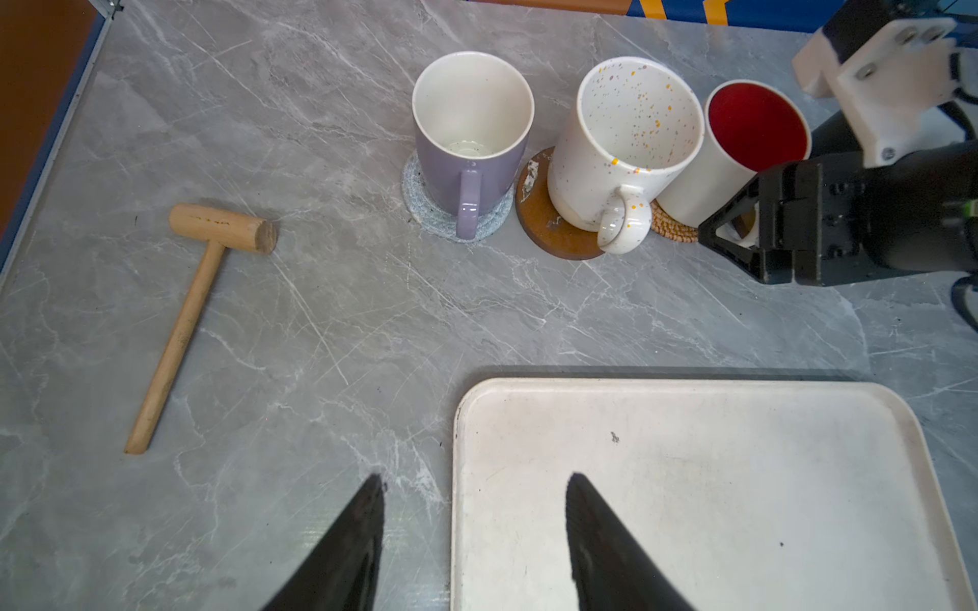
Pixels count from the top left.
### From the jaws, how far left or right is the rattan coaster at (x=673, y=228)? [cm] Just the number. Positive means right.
18.5

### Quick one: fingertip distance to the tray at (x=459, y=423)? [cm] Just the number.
17.2

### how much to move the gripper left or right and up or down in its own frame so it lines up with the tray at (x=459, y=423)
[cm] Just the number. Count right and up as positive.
[-1.5, -10.9]

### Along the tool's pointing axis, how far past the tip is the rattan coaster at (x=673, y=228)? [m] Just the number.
0.257

